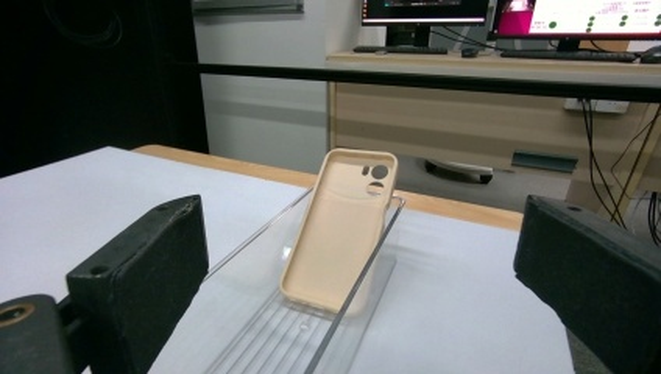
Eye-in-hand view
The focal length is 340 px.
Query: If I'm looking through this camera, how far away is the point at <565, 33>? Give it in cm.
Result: 137.5
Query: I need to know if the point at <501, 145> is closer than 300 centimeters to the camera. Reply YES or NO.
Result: YES
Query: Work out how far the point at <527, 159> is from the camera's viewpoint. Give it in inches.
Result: 51.9
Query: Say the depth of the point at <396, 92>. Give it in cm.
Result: 143.8
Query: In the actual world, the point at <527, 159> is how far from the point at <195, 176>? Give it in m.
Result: 1.253
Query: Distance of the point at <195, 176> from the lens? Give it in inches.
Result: 22.5
